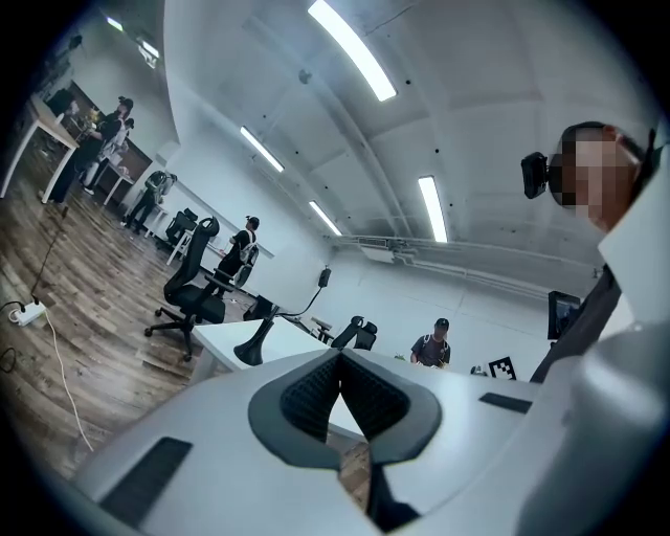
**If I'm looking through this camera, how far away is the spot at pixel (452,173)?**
approx. 77.8 in

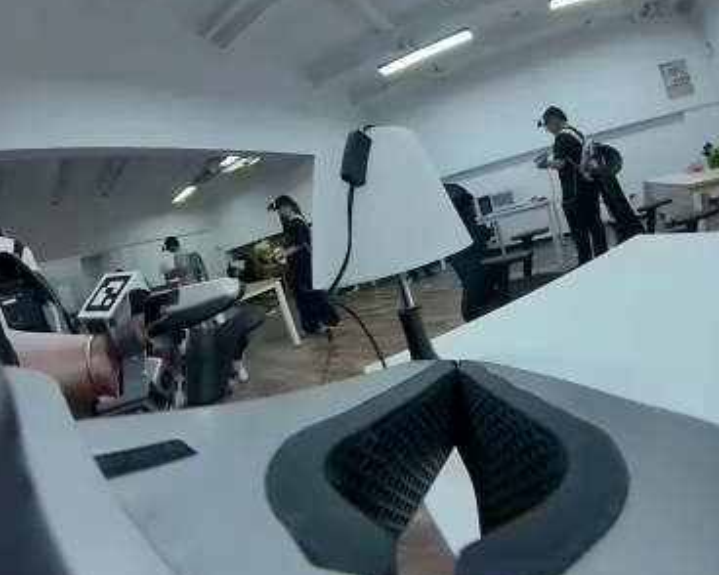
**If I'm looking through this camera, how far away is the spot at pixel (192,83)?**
approx. 102.9 in

